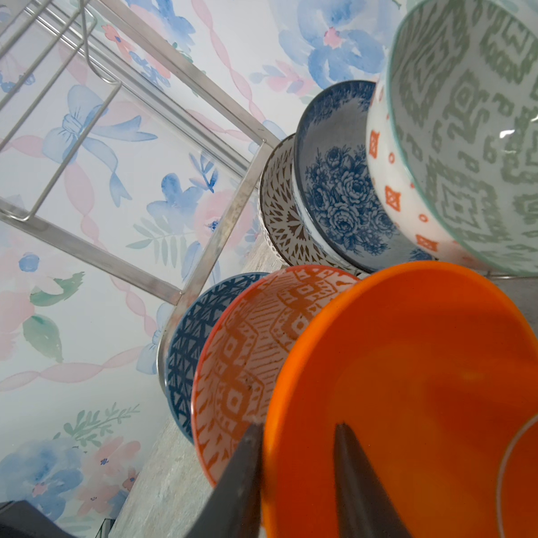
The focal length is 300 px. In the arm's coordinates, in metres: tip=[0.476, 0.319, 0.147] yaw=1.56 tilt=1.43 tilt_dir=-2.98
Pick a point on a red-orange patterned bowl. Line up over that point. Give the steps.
Red-orange patterned bowl: pixel (265, 320)
Where the gripper would land: (311, 444)
Offset right in the picture ≈ -0.044 m
Offset up in the picture ≈ 0.081 m
Picture right, in the arm's axes = (cos(yaw), sin(yaw)) = (cos(1.56), sin(1.56)) = (0.011, 1.000)
Picture up, in the arm's axes = (-sin(yaw), cos(yaw)) = (-1.000, 0.011)
Move = offset right × picture right + offset up × picture up = -0.044 × (0.011, 1.000) + 0.081 × (-1.000, 0.011) = (-0.081, -0.043) m
Goal = tip + move = (0.476, 0.319) + (-0.081, -0.043) = (0.395, 0.276) m
Distance to move = √((-0.081)² + (-0.043)²) = 0.092 m
Already lined up (within 0.02 m)? 0.092 ≥ 0.02, so no
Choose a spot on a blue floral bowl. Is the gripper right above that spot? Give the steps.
Blue floral bowl: pixel (205, 310)
Where the gripper would land: (311, 444)
Offset right in the picture ≈ -0.074 m
Offset up in the picture ≈ 0.092 m
Picture right, in the arm's axes = (cos(yaw), sin(yaw)) = (cos(1.56), sin(1.56)) = (0.011, 1.000)
Picture up, in the arm's axes = (-sin(yaw), cos(yaw)) = (-1.000, 0.011)
Move = offset right × picture right + offset up × picture up = -0.074 × (0.011, 1.000) + 0.092 × (-1.000, 0.011) = (-0.093, -0.073) m
Goal = tip + move = (0.476, 0.319) + (-0.093, -0.073) = (0.383, 0.246) m
Distance to move = √((-0.093)² + (-0.073)²) = 0.118 m
Lined up (within 0.02 m)? 0.118 ≥ 0.02, so no
